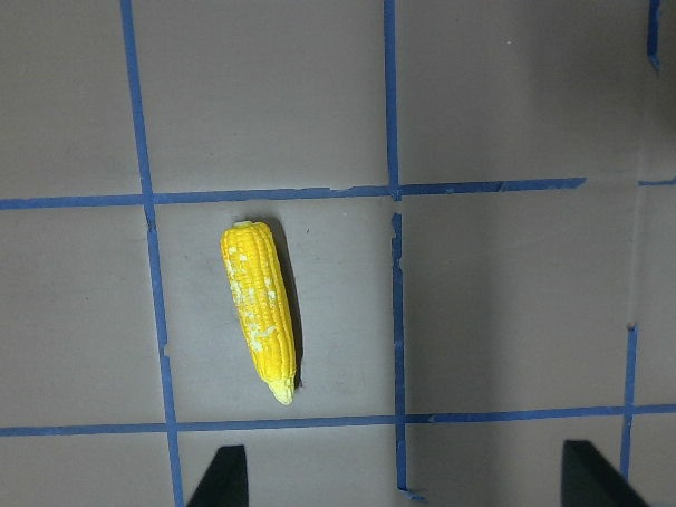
<question>Tell me the sideways distance I'd have to cover to line up with the corn at pixel [249, 251]. A rough figure will do.</question>
<answer>11 centimeters to the left</answer>
<question>How deep is the corn at pixel [249, 251] relative to the fingertips, in the gripper's pointing direction? A rough figure will do.</question>
<answer>31 centimeters</answer>
<question>Which vertical adjustment, up or down in the camera picture, aims the jaws straight at the corn at pixel [249, 251]?</question>
<answer>up</answer>
